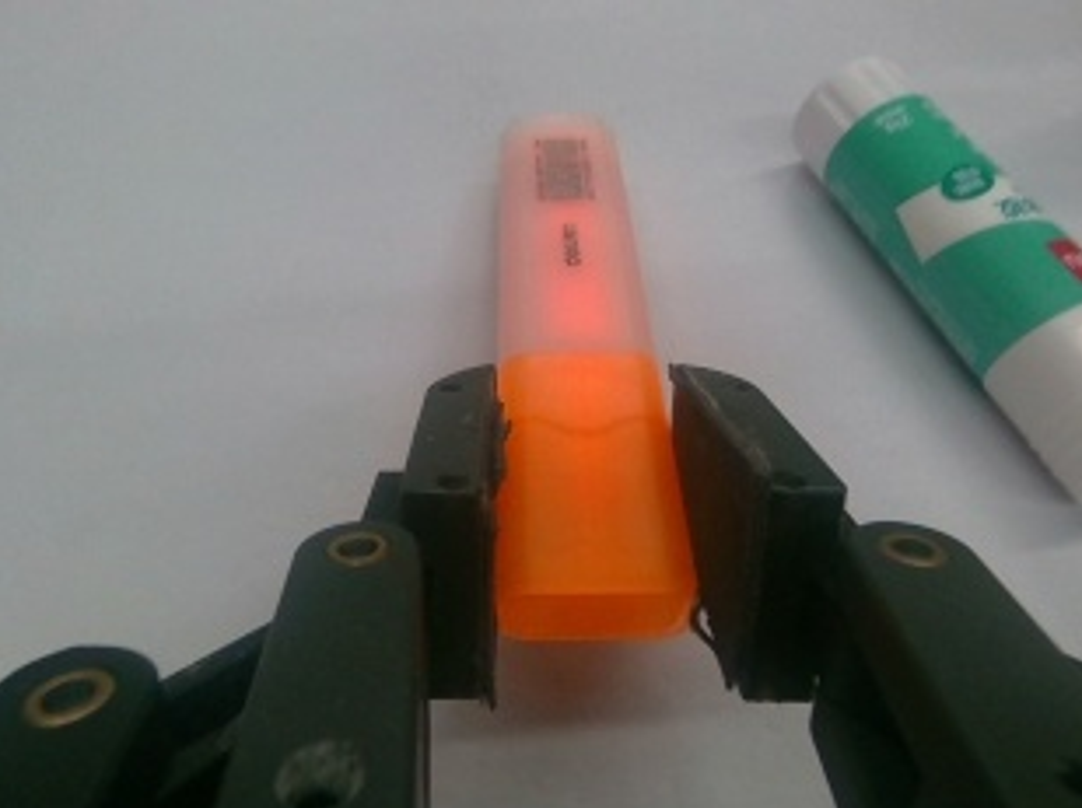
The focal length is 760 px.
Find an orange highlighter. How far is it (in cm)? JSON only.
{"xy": [593, 533], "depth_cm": 8.3}
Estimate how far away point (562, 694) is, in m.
0.112
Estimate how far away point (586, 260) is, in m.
0.117
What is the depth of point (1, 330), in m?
0.150
